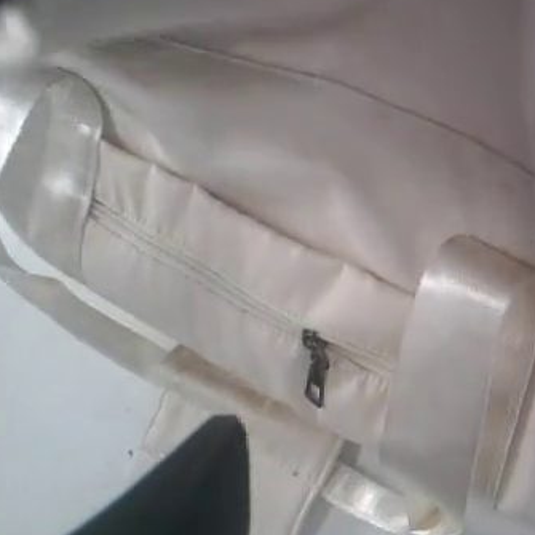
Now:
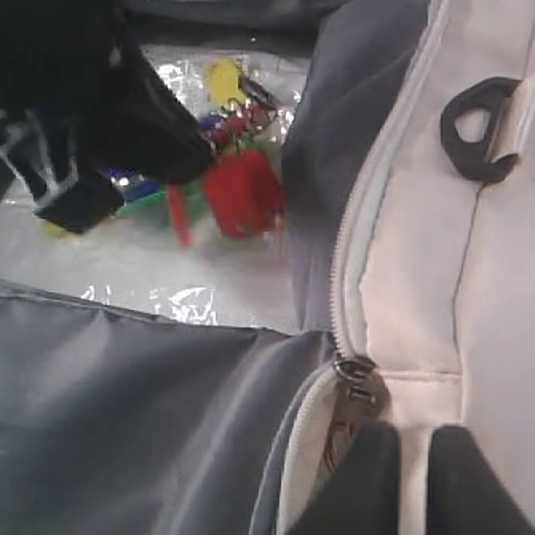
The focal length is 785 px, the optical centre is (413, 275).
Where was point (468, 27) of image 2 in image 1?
out of view
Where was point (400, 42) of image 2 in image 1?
out of view
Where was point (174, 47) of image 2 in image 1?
out of view
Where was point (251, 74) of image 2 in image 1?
out of view
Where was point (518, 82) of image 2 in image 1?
out of view
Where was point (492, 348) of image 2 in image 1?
out of view
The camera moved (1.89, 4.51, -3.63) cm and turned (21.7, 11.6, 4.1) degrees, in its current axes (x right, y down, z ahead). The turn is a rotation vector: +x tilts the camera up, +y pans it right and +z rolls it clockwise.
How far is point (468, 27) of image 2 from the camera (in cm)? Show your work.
Same point in image 1: out of view, so can't triangulate
Depth by eye ≈ 30.7 cm
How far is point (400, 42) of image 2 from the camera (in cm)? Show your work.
Same point in image 1: out of view, so can't triangulate
Depth by eye ≈ 32.8 cm
